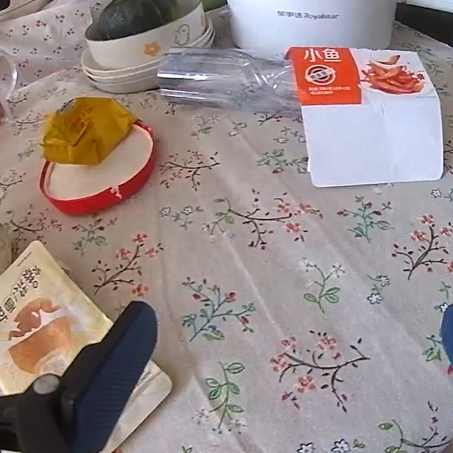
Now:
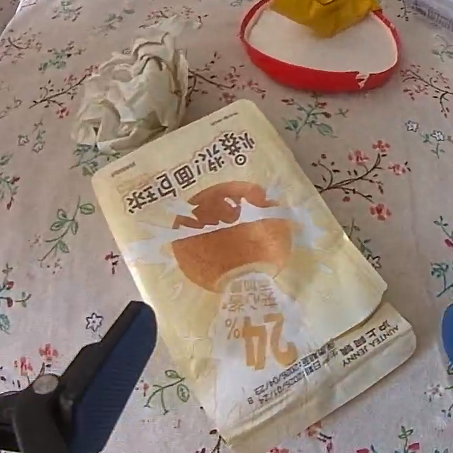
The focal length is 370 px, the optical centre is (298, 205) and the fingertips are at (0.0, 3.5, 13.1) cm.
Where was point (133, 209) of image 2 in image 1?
out of view
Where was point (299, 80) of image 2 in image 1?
[78, 209]
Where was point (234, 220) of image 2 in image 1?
[39, 325]
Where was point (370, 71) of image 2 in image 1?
[120, 182]
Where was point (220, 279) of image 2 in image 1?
[37, 365]
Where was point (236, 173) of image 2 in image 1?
[34, 294]
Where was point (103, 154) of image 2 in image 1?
out of view
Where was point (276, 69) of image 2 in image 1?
[63, 206]
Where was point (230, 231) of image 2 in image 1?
[38, 333]
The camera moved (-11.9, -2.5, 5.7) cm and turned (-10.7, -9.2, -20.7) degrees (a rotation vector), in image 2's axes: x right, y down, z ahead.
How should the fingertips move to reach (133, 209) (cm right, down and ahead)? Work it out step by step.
In image 1: out of view, so can't triangulate
Depth by eye ≈ 15.9 cm
Right of the camera ≈ -7.6 cm
Down from the camera ≈ 0.2 cm
Offset = (right, down, depth) - fingertips = (-7.6, 0.2, 15.9) - (0.0, 3.5, 13.1) = (-7.6, -3.3, 2.8) cm
Between the fingers? no
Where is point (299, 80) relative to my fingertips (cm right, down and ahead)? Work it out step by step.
In image 1: (78, 209)
Lens distortion: too large to triangulate
Depth by eye ≈ 22.4 cm
Right of the camera ≈ 0.1 cm
Down from the camera ≈ -7.8 cm
Offset = (right, down, depth) - fingertips = (0.1, -7.8, 22.4) - (0.0, 3.5, 13.1) = (0.1, -11.3, 9.3) cm
Between the fingers? no
